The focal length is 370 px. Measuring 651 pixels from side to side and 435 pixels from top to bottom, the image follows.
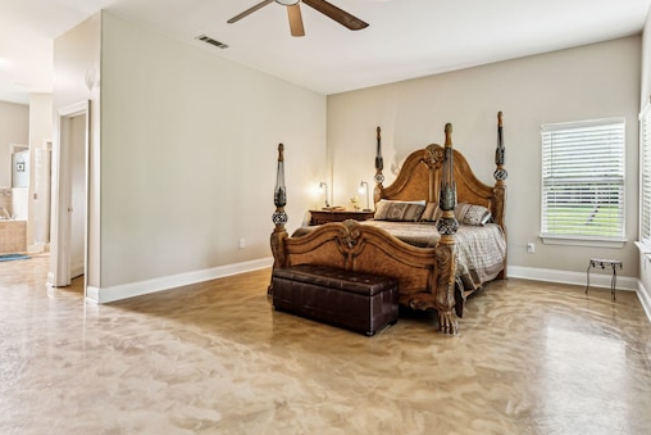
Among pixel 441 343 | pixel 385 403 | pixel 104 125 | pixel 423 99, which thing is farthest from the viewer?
pixel 423 99

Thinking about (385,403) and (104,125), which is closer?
(385,403)

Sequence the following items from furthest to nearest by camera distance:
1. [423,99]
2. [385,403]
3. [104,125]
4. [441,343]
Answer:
1. [423,99]
2. [104,125]
3. [441,343]
4. [385,403]

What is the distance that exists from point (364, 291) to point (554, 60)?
13.3 feet

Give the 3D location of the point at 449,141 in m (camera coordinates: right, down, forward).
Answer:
(1.11, -0.68, 3.23)

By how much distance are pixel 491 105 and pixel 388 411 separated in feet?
14.8

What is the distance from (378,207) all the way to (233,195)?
2.10 metres

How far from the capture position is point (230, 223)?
17.7ft

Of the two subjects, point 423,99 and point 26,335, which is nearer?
point 26,335

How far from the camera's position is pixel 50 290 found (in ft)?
15.4

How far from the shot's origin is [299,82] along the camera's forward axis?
623 centimetres

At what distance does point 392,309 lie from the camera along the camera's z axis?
325 centimetres

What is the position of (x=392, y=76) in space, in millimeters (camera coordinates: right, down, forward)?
(1076, -2236, 5740)

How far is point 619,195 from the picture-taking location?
4.21m

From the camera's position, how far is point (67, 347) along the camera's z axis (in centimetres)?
297

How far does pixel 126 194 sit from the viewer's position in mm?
4265

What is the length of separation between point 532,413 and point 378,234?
187 cm

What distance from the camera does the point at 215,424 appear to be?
194 cm

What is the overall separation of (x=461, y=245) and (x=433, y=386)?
1698 millimetres

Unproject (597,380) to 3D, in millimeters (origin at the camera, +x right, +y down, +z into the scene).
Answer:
(1682, 1003, 2220)

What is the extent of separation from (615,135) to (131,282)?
232 inches

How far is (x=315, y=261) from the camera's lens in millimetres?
3932
